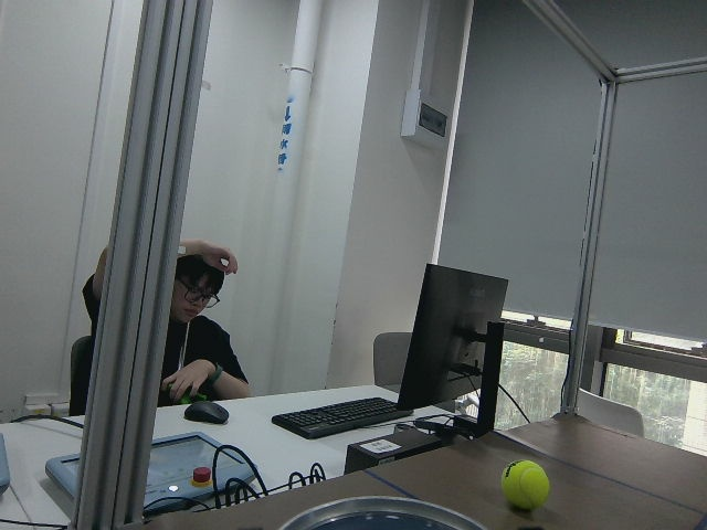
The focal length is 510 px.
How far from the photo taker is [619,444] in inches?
45.40

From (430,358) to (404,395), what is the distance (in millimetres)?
110

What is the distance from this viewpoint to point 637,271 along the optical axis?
8.119 ft

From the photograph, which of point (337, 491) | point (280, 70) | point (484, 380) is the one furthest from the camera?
point (280, 70)

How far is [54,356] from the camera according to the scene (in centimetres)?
223.4

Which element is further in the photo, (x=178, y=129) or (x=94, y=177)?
(x=94, y=177)

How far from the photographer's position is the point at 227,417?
4.110ft

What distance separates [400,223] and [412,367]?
5.951ft

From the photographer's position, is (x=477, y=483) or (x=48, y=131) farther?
(x=48, y=131)

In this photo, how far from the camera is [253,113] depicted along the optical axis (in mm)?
2819

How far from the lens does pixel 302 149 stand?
2736 mm

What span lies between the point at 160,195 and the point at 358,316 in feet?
7.077

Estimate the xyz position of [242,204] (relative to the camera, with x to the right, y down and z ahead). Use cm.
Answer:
(-61.3, -34.4, 283.2)

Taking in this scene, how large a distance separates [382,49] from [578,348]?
186.8cm

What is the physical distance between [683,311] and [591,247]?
133.3 cm

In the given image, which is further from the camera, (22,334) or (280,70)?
(280,70)

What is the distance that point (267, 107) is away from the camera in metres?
2.880

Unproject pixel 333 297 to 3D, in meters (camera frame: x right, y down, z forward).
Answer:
(-0.102, 0.151, 2.537)

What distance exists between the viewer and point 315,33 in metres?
2.731

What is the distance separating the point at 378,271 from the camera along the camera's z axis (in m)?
2.719

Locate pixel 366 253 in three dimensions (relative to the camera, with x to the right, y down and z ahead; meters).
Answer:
(0.065, -0.071, 2.636)

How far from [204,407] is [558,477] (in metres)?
0.803

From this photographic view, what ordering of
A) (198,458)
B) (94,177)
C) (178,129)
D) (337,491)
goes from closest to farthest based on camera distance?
1. (178,129)
2. (337,491)
3. (198,458)
4. (94,177)
